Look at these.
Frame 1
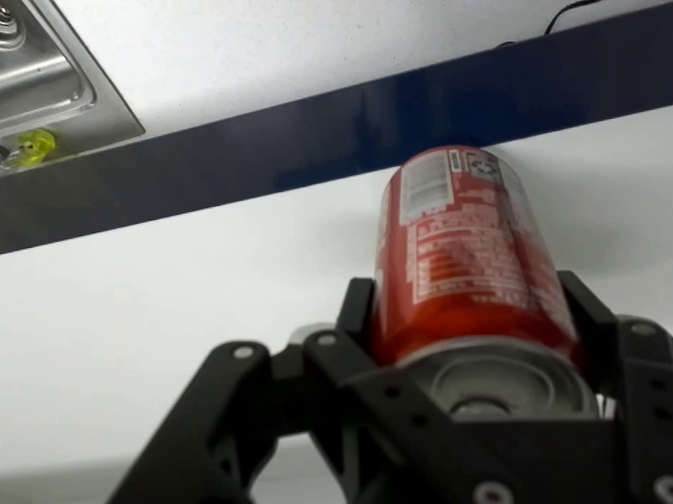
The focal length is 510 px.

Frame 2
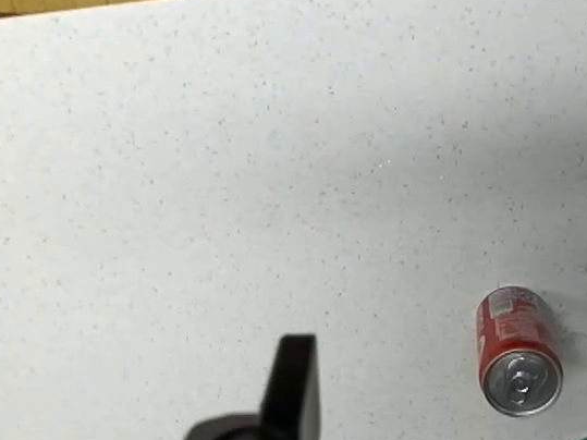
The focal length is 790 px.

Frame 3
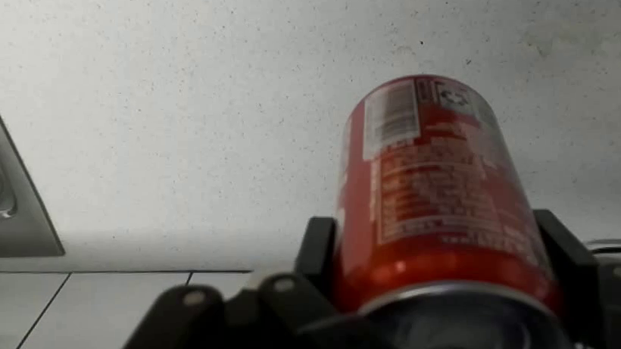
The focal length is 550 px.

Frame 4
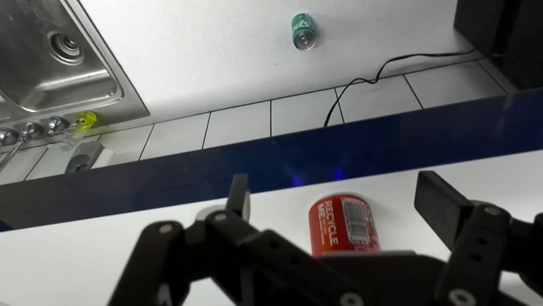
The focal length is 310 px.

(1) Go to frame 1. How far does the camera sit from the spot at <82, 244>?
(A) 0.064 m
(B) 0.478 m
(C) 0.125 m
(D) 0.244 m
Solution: D
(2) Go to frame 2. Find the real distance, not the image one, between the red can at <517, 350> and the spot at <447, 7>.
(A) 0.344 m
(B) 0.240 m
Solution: B
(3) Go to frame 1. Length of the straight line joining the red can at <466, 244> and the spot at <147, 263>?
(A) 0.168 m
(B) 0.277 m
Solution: A
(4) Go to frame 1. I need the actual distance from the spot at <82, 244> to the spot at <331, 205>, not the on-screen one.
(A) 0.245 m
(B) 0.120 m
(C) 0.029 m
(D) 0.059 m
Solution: B
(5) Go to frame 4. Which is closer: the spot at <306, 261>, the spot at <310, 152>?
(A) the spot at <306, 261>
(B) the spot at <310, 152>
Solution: A
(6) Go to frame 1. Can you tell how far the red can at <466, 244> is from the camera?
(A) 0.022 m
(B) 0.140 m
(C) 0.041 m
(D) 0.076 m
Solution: B
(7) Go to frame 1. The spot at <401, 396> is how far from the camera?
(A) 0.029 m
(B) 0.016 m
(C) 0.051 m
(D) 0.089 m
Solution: D
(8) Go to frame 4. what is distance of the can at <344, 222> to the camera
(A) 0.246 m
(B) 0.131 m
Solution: A
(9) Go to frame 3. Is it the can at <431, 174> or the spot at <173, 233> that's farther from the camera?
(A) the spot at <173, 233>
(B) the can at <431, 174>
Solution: A
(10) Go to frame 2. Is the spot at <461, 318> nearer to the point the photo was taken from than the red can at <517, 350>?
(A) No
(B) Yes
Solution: A
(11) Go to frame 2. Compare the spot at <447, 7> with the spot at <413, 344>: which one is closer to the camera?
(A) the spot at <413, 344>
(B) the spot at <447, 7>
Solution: B
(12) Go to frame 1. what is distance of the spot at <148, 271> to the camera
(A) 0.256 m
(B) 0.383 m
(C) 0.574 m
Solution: A
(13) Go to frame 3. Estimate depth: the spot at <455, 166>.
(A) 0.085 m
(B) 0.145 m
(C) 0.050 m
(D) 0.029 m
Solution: B
